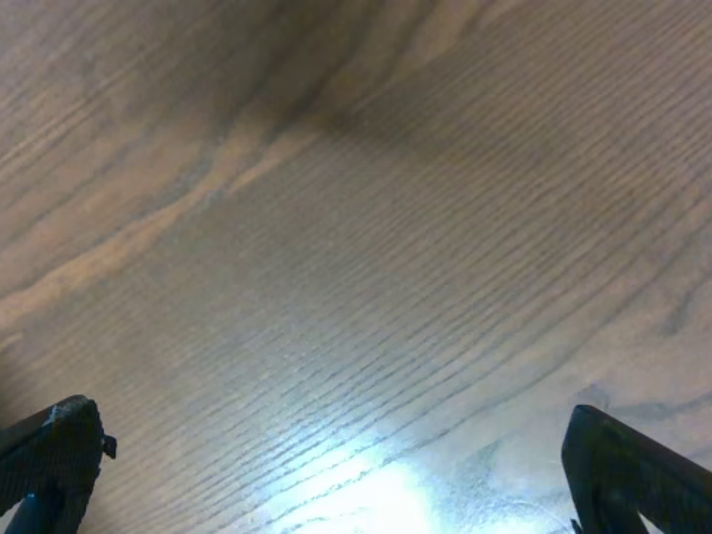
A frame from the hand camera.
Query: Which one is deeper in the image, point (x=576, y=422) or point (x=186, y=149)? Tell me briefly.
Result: Between point (x=186, y=149) and point (x=576, y=422), the greater distance from the camera belongs to point (x=186, y=149).
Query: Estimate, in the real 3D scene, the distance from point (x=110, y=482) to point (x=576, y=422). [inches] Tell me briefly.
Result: Point (x=110, y=482) and point (x=576, y=422) are 10.1 in apart.
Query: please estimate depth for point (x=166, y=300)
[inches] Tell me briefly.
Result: Point (x=166, y=300) sits 9.8 in from the camera.
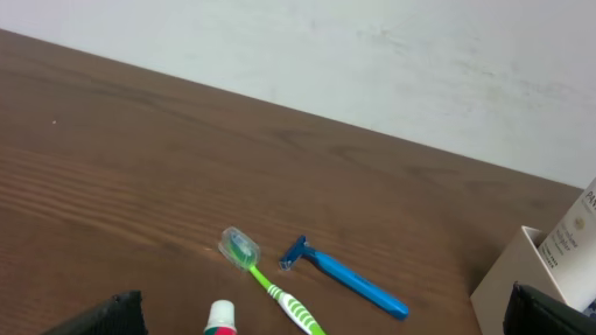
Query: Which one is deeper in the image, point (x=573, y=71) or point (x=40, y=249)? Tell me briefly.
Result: Between point (x=40, y=249) and point (x=573, y=71), the greater distance from the camera belongs to point (x=573, y=71).
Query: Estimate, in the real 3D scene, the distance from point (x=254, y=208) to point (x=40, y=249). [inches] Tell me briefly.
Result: Point (x=254, y=208) and point (x=40, y=249) are 7.0 in apart.
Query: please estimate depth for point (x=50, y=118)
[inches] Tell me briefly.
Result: Point (x=50, y=118) sits 17.2 in from the camera.
